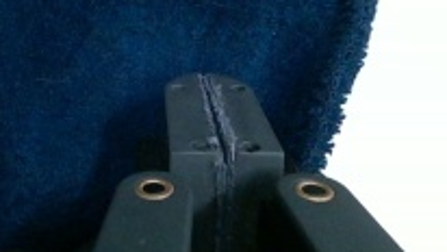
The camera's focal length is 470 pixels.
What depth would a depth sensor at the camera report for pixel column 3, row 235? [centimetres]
approx. 9.1 cm
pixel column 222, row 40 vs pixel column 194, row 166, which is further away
pixel column 222, row 40
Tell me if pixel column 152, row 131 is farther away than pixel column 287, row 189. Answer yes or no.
yes
